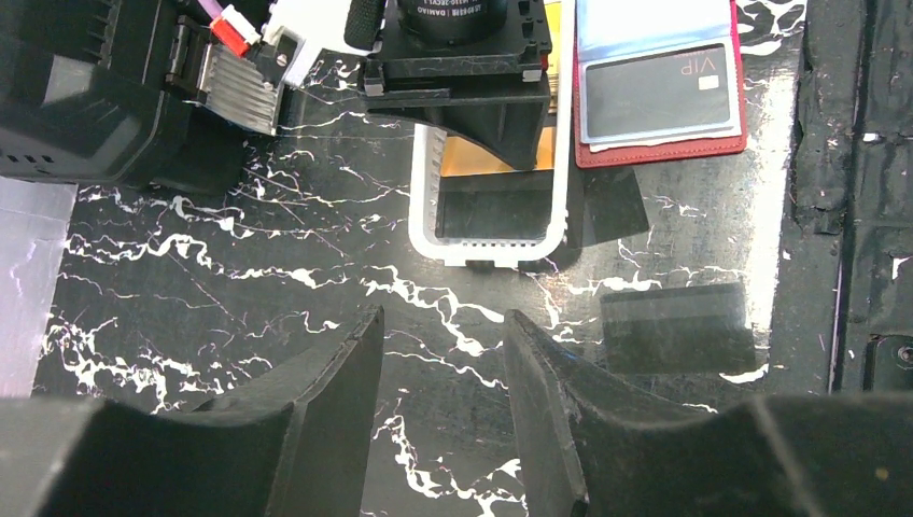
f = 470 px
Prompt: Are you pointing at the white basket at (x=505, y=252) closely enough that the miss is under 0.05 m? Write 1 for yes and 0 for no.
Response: 0

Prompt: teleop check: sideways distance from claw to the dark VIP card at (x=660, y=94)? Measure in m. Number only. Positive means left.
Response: -0.142

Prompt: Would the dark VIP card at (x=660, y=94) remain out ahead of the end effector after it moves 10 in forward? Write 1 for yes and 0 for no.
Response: 0

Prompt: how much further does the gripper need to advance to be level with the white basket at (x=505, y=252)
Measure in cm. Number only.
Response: 11.5

